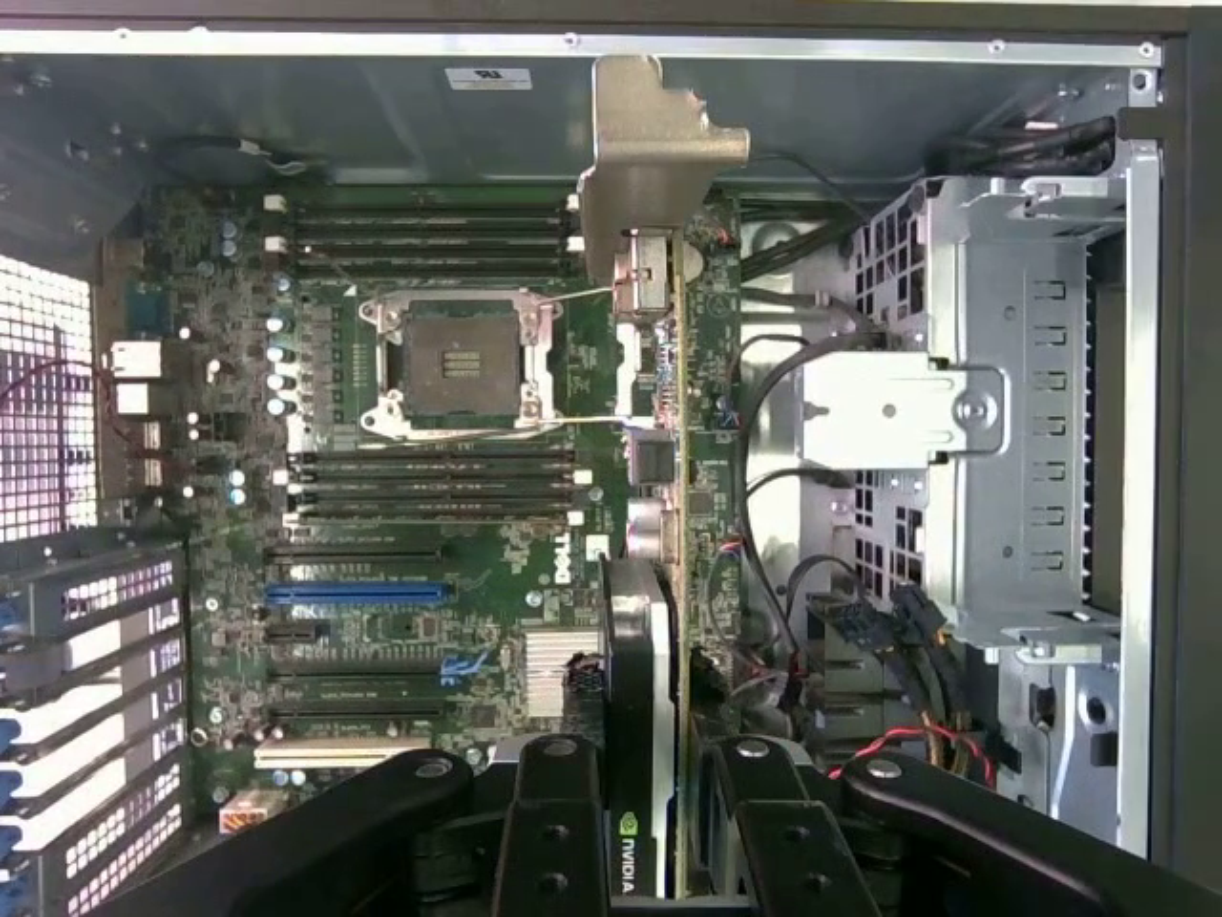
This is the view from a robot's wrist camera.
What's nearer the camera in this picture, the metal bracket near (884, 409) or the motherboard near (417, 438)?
the metal bracket
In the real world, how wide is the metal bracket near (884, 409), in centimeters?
4.8 centimeters
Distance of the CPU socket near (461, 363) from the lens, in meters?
0.382 meters
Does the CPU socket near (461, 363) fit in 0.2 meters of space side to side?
yes
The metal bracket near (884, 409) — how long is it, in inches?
3.3 inches
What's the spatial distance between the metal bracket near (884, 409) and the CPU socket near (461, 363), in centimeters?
20.4 centimeters
